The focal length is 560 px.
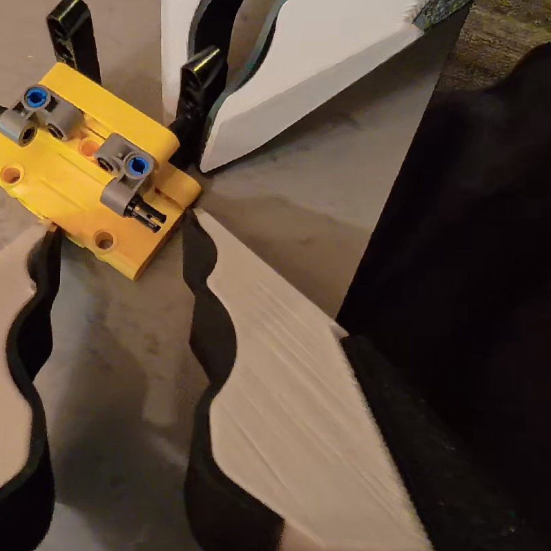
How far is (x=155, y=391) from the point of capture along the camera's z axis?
14.0 cm

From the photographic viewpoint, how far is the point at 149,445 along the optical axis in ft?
0.447

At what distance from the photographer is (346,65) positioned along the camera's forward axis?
118mm

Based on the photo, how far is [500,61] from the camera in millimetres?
1119

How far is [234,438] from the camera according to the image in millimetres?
77

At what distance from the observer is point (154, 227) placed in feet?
0.447

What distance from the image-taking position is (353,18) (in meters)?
0.113
